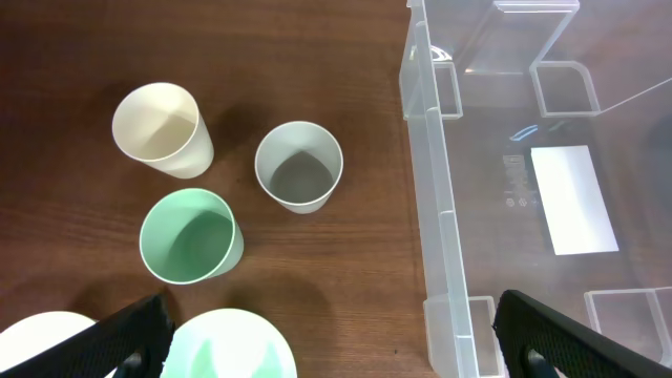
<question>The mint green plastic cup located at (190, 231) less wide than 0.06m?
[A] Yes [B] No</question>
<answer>B</answer>
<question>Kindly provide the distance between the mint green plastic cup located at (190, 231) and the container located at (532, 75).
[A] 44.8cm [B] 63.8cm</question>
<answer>A</answer>
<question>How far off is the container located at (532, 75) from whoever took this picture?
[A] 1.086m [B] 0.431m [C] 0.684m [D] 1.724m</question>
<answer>B</answer>
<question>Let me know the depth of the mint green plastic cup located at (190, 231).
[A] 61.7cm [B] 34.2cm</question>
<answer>B</answer>
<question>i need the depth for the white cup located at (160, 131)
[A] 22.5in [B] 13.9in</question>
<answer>B</answer>
